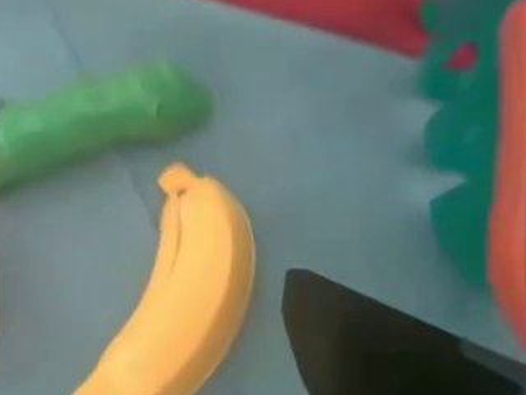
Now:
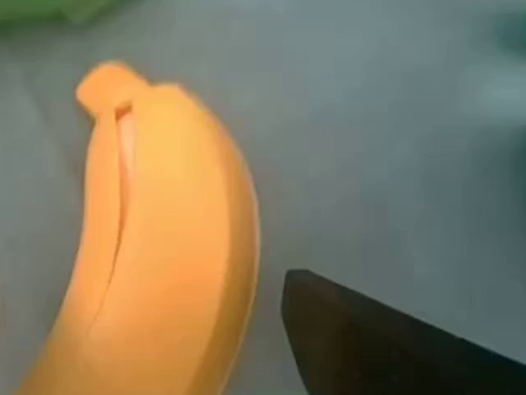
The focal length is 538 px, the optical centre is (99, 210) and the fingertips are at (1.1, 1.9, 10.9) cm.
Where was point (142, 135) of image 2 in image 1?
[191, 205]
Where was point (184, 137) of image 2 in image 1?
[214, 206]
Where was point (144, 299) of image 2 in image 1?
[188, 286]
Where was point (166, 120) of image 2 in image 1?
[205, 197]
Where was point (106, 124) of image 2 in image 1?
[172, 198]
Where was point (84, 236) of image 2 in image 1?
[158, 257]
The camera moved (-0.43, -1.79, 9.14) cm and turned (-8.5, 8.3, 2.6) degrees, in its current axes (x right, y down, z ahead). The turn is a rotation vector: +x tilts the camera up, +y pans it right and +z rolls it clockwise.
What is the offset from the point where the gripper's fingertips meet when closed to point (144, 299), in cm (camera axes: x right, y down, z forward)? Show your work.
Same point in image 1: (188, 286)
Lens distortion: small
Corrected for the turn = (188, 286) rotated by (8.5, -8.3, -2.6) degrees = (110, 203)
Disparity in y = 203 - 299 = -96 px
Pixels from centre = 203 - 210 = -7 px
Depth = (focal length * move down - pixels from centre * move ahead) / disparity = (538 * (-1.79) - (-7) * 9.14) / (-96) = (-963.02 - (-63.98)) / (-96) = -899.04 / (-96) = 9.4 cm
Right of the camera = (x - centre x) * depth / focal length = (144 - 99) * 9.4 / 538 = 0.8 cm
Down from the camera = (y - centre y) * depth / focal length = (299 - 210) * 9.4 / 538 = 1.6 cm
Offset = (right, down, depth) - fingertips = (0.8, 1.6, 9.4) - (1.1, 1.9, 10.9) = (-0.3, -0.3, -1.5) cm
Between the fingers? yes
